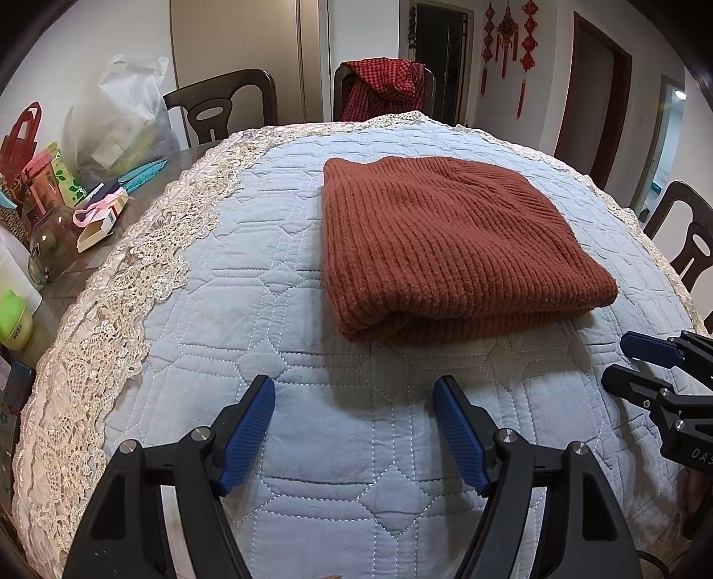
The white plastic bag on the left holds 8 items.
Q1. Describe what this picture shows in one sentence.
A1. A folded ribbed knit garment lies on a quilted, lace-edged cloth covering a table, with black gripper jaws in the foreground and chairs, doorways and household clutter around it.

Q2. How far away does the point at <439, 111> sit from the point where this was shot? Answer in a sentence.
A2. The range from the camera to the point at <439, 111> is 304.9 centimetres.

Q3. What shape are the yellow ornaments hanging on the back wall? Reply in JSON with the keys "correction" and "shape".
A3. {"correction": "The hanging ornaments are red, not yellow.", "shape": "linked diamond-like knots with tassels"}

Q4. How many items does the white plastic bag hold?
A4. The white plastic bag holds 8 items.

Q5. Order the point at <364, 456> and the point at <579, 337> by distance to the camera: which is closest? Answer in a sentence.
A5. Between the point at <364, 456> and the point at <579, 337>, the one closer to the camera is the point at <364, 456>.

Q6. Camera-to-quilted blue cloth near <285, 312> range? Answer in a sentence.
A6. The depth of the quilted blue cloth near <285, 312> is 15.1 centimetres.

